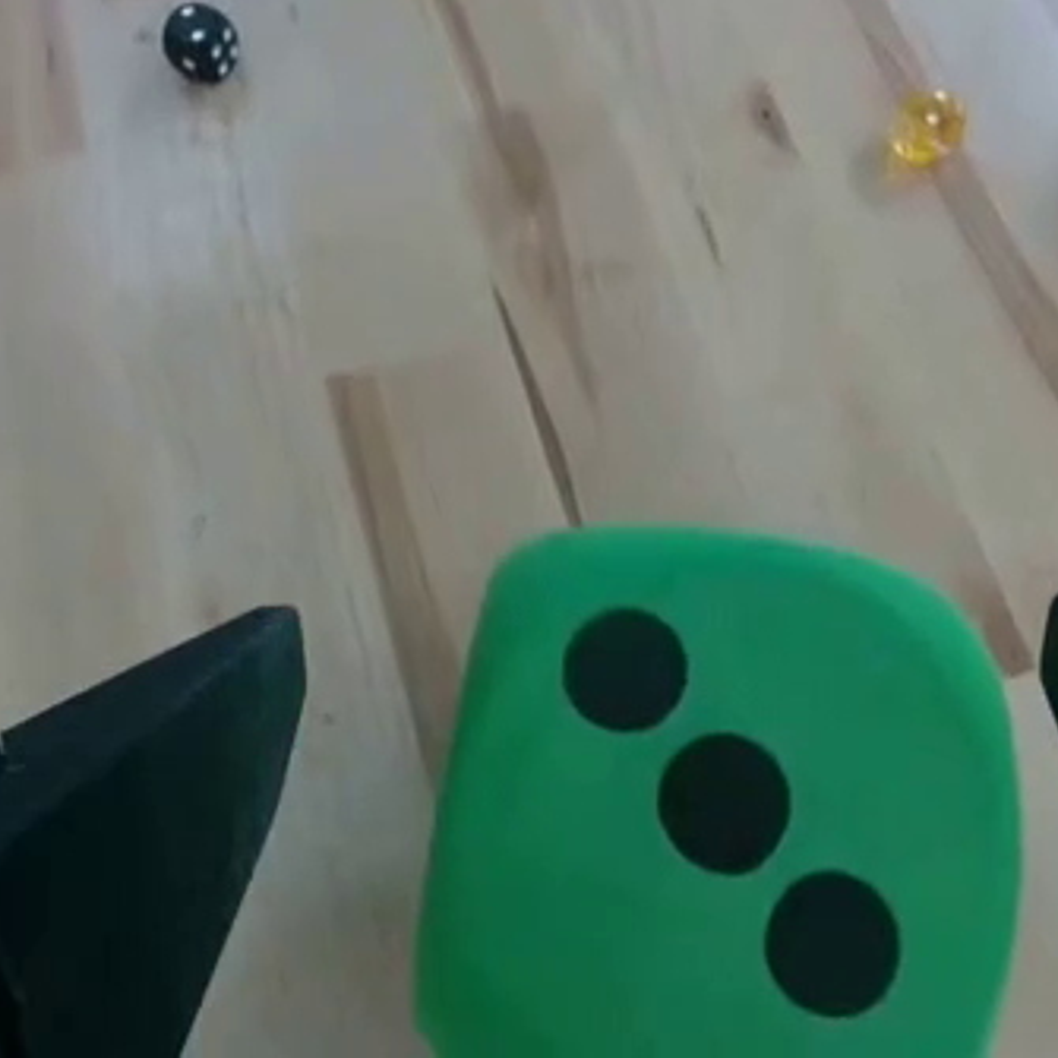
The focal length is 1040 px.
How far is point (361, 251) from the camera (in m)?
0.253
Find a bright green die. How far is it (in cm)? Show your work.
Pixel: (721, 885)
Endpoints: (443, 794), (1015, 794)
Apparent span = 1015 - 443 = 572 px
Actual span ~ 7.6 cm
Depth = focal length * actual span / apparent span = 1040 * 7.6 / 572 = 13.8 cm
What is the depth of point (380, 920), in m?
0.199
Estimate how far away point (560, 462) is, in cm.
23.5
